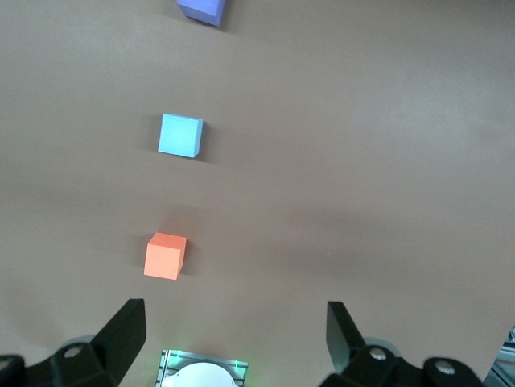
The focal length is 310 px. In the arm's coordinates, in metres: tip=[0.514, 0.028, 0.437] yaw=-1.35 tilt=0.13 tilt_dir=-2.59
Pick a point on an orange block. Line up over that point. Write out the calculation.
Orange block: at (165, 249)
Going straight down, the gripper lands at: (241, 172)
Error right in the image ≈ -0.142 m
Error up in the image ≈ -0.130 m
Image right, in the arm's axes = (cos(yaw), sin(yaw)) = (cos(-1.35), sin(-1.35)) = (0.219, -0.976)
Image up, in the arm's axes = (-sin(yaw), cos(yaw)) = (0.976, 0.219)
Move = error right * image right + error up * image up = -0.142 * (0.219, -0.976) + (-0.130) * (0.976, 0.219) = (-0.158, 0.110) m
Target = tip + move = (0.514, 0.028) + (-0.158, 0.110) = (0.356, 0.138) m
Distance to move = sqrt((-0.158)^2 + 0.110^2) = 0.193 m
Lined up before the move (within 0.02 m)? 0.193 >= 0.02, so no
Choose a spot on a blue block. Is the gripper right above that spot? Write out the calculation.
Blue block: at (181, 132)
Going straight down, the gripper lands at: (241, 172)
Error right in the image ≈ -0.096 m
Error up in the image ≈ 0.078 m
Image right, in the arm's axes = (cos(yaw), sin(yaw)) = (cos(-1.35), sin(-1.35)) = (0.219, -0.976)
Image up, in the arm's axes = (-sin(yaw), cos(yaw)) = (0.976, 0.219)
Move = error right * image right + error up * image up = -0.096 * (0.219, -0.976) + 0.078 * (0.976, 0.219) = (0.055, 0.111) m
Target = tip + move = (0.514, 0.028) + (0.055, 0.111) = (0.569, 0.139) m
Distance to move = sqrt(0.055^2 + 0.111^2) = 0.124 m
Lined up (within 0.02 m)? 0.124 >= 0.02, so no
